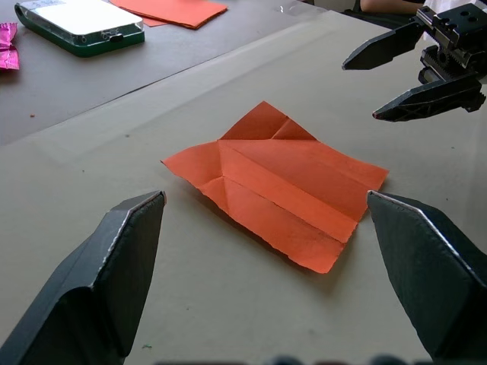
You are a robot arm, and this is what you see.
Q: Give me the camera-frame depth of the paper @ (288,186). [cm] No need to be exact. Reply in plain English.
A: Along the camera's viewing axis, the paper @ (288,186) is 25 cm out.
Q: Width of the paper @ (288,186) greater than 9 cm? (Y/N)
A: Y
